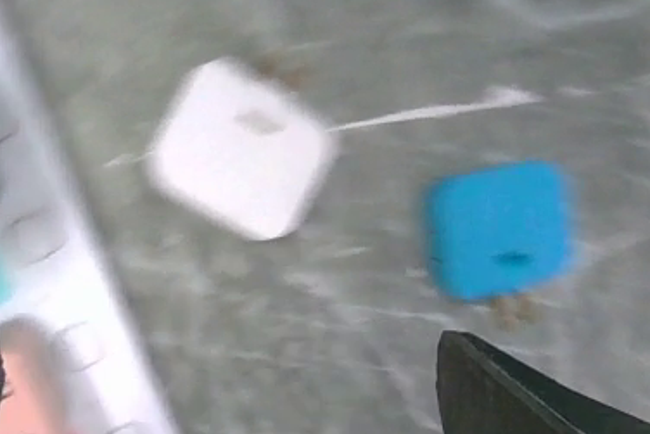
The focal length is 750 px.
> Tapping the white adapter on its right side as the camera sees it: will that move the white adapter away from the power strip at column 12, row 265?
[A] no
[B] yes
[A]
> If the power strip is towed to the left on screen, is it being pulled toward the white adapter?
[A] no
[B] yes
[A]
